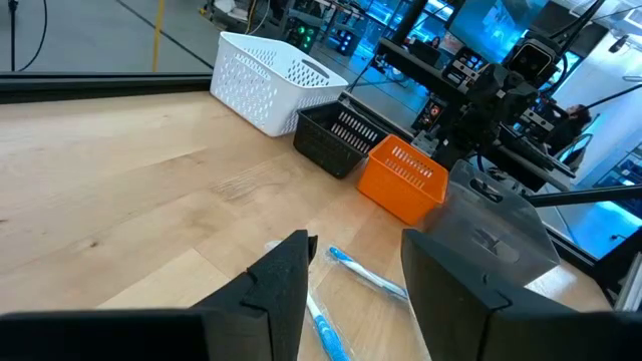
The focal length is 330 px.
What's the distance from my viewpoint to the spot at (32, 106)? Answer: About 283 millimetres.
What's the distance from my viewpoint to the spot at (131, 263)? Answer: About 213 millimetres.
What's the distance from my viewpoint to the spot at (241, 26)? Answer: About 4318 millimetres.
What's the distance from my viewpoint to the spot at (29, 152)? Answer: About 244 millimetres.
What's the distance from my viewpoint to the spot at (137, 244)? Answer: About 226 millimetres.
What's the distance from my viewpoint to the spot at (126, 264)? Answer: About 210 millimetres.
